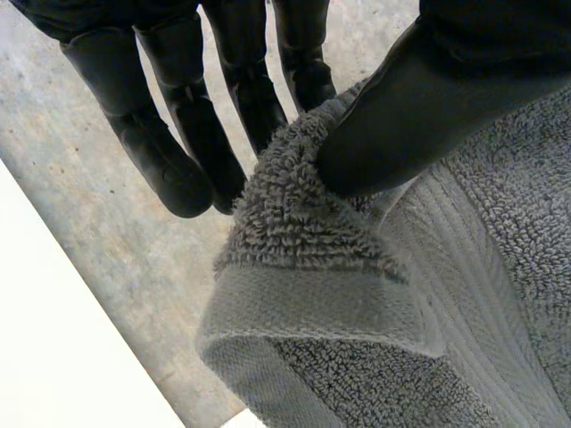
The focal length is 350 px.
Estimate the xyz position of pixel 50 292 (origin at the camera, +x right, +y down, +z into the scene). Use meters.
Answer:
(-0.378, 0.122, 0.555)

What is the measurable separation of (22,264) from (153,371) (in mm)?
281

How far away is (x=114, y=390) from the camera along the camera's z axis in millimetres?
557

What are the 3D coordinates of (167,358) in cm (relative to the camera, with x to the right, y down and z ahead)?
(-21.5, 25.5, 63.0)

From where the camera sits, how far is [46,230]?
0.591m

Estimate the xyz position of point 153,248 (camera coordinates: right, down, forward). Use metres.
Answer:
(-0.237, 0.056, 0.626)

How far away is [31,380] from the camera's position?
497 millimetres

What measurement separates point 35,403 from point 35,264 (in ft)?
0.673

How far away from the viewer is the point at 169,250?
2.066ft

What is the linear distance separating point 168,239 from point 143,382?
0.251 metres

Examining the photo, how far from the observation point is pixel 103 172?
2.009ft

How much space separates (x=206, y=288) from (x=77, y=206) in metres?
0.267

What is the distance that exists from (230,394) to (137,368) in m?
0.174

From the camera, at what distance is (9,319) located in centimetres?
50.4

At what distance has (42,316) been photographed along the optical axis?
0.535 metres

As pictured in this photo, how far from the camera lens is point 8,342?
495 mm

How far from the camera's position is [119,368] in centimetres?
58.0

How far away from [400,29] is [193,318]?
691 millimetres
